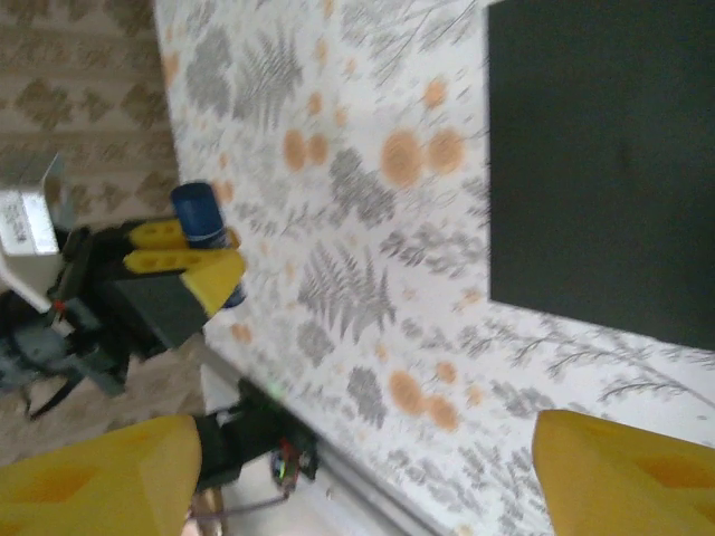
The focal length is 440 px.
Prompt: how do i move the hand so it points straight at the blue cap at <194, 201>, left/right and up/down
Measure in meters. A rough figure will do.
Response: left 0.09 m; up 0.00 m

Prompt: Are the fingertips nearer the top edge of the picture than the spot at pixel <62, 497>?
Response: yes

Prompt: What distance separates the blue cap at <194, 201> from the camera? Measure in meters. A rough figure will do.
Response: 0.24 m

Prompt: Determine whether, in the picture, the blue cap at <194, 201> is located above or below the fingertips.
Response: above

